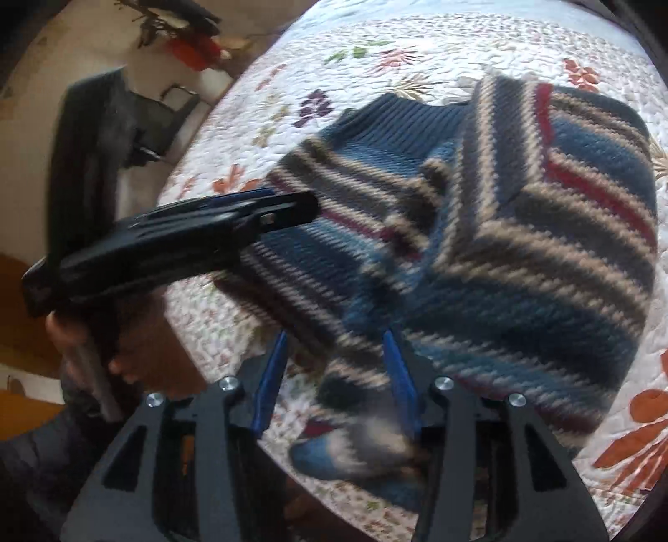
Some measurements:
how far away is the point at (196, 84) from the camera in this shot
Answer: 57.3 inches
The point at (213, 322) to the point at (316, 359), how far?
Answer: 7.4 inches
Ranking the point at (213, 322) and the point at (316, 359) by distance from the camera, which comes out farther?
Answer: the point at (213, 322)
closer to camera: the point at (337, 248) or the point at (342, 67)?
Answer: the point at (337, 248)
what depth is the point at (155, 109) at
Answer: 51.9 inches
How far is the point at (347, 67) from where the picture was taken?
Answer: 13.2 inches
